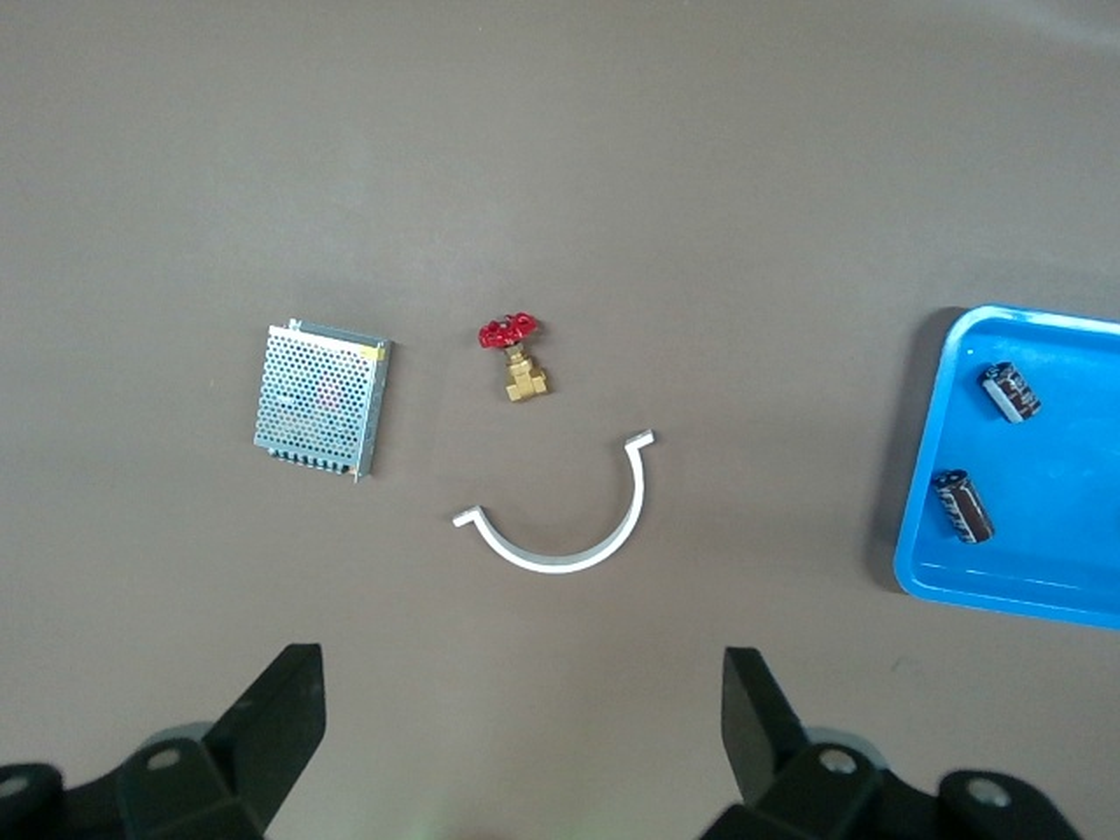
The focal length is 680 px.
**Question:** How wide is the perforated metal box seen at (x=324, y=371), for grasping purposes, in cm?
**Answer:** The physical width of the perforated metal box seen at (x=324, y=371) comes out to 10.5 centimeters.

**Question:** If I drew a straight line from the white curved clip seen at (x=546, y=564) to the capacitor seen at (x=954, y=489), how long would it be, in cm?
**Answer:** In the real scene, the white curved clip seen at (x=546, y=564) and the capacitor seen at (x=954, y=489) are separated by 36.7 centimeters, point to point.

